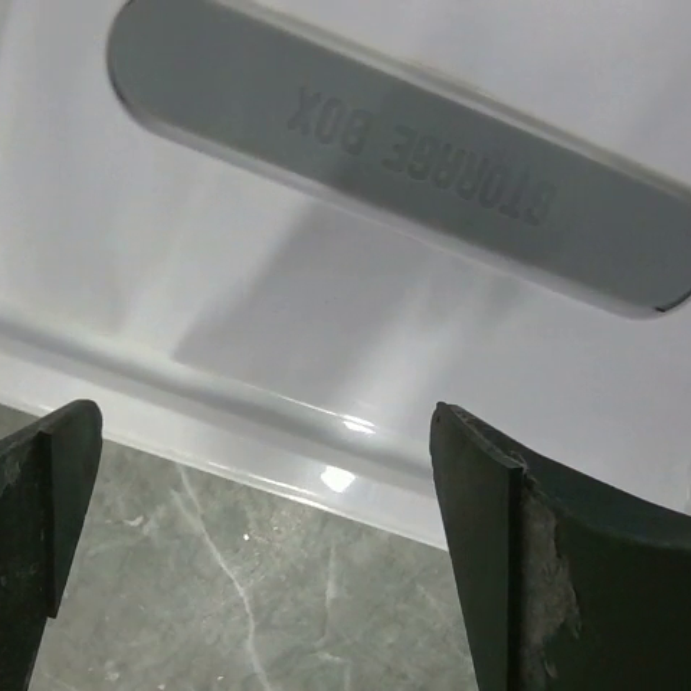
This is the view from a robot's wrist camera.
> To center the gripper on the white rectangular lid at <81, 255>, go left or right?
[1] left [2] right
[1]
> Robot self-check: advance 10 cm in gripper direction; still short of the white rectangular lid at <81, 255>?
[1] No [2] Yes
[1]
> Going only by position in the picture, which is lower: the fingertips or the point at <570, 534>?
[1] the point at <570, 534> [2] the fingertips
[1]
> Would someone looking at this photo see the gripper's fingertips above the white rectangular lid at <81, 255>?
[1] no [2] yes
[1]
